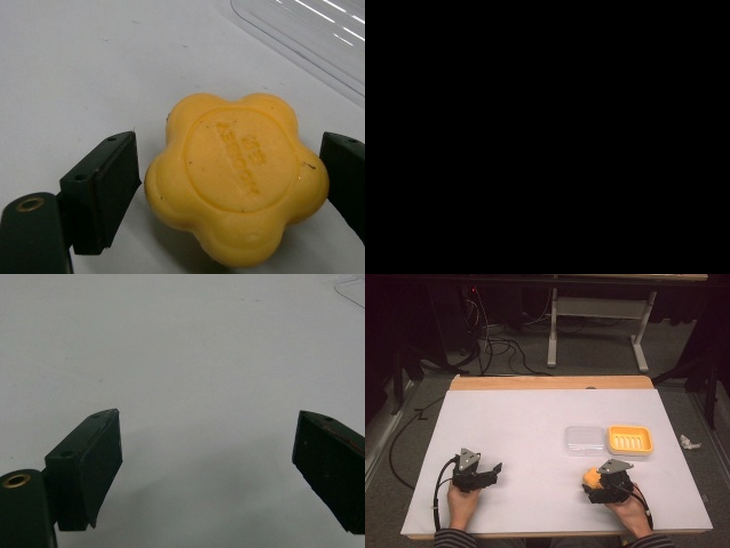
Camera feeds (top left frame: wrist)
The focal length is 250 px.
1. depth from camera for the yellow flower-shaped soap near (237, 174)
~78 mm
2. Which sits closer to the camera, the surface at (355, 203) or the surface at (146, 237), in this frame?
The surface at (355, 203)
3. Does the surface at (179, 97) or the surface at (115, 214) sit farther from the camera?
The surface at (179, 97)
4. Depth estimate for the surface at (146, 138), please.
~122 mm
5. I need the actual distance from the surface at (151, 54) to the yellow flower-shaped soap near (237, 174), not the on-screen one.
~97 mm
6. What is the distance between the camera and the surface at (151, 54)?
~145 mm
